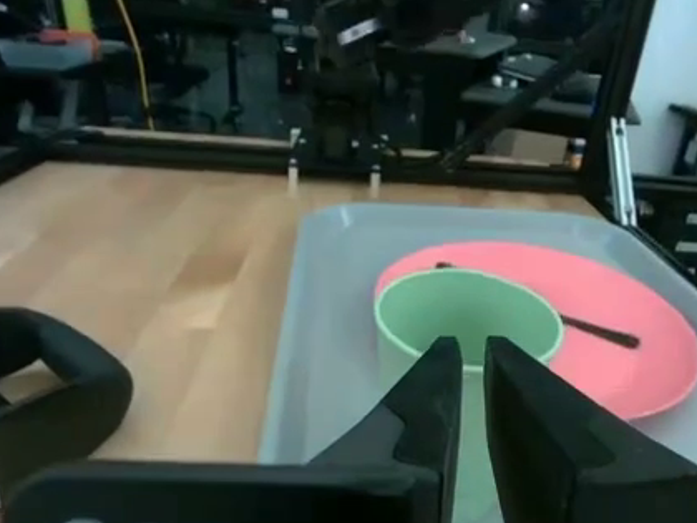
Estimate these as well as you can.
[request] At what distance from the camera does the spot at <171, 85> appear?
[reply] 330.9 centimetres
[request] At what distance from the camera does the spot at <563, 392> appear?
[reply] 7.5 centimetres
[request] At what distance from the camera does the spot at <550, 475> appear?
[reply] 6.3 centimetres
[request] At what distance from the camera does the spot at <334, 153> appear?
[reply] 72.7 centimetres
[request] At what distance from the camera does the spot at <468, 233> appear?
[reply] 60.6 centimetres
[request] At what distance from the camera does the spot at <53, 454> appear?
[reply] 28.6 centimetres
